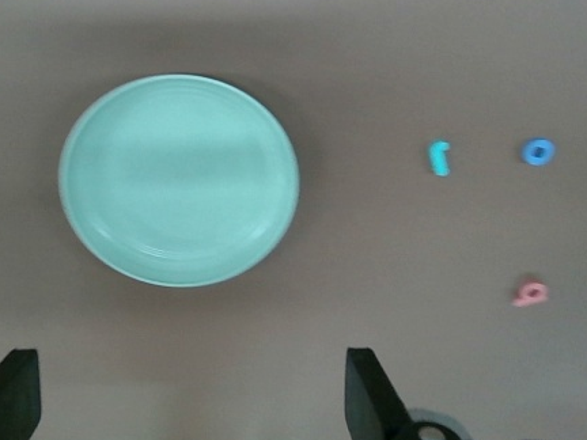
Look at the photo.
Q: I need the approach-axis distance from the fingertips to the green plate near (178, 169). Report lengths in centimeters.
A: Estimated 30.3 cm.
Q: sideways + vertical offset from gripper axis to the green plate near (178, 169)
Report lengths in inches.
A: The in-plane displacement from the gripper axis to the green plate near (178, 169) amounts to 1.3 in to the left and 1.2 in up.
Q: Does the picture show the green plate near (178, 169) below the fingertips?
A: No.
